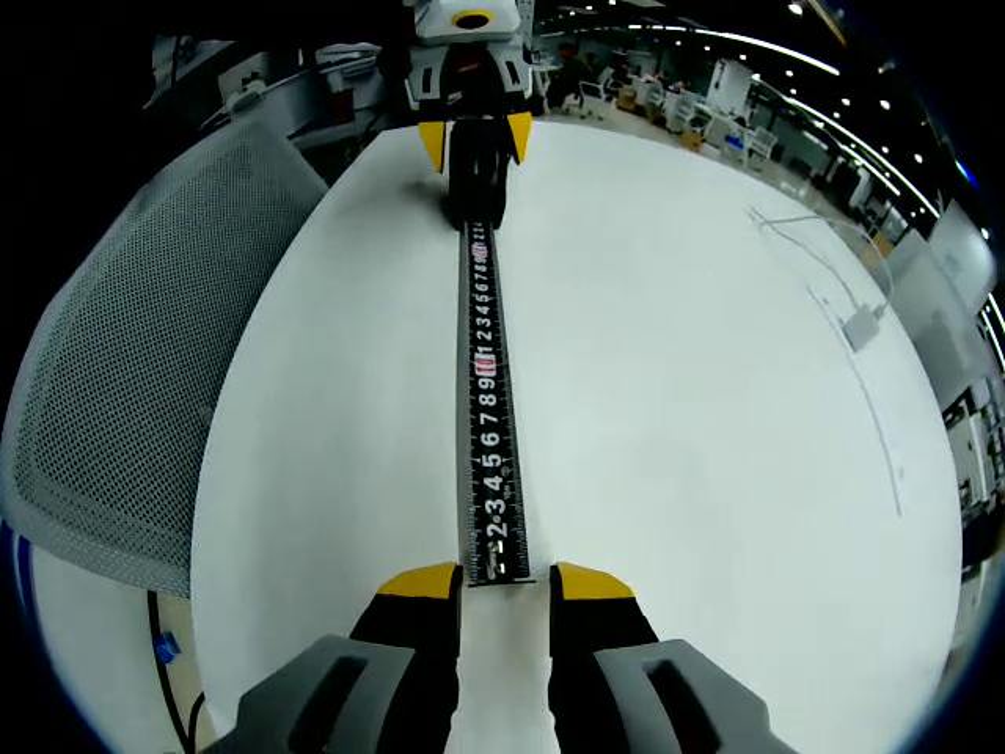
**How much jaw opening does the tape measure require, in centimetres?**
2.5 cm

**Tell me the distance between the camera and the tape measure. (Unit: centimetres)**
12.6 cm

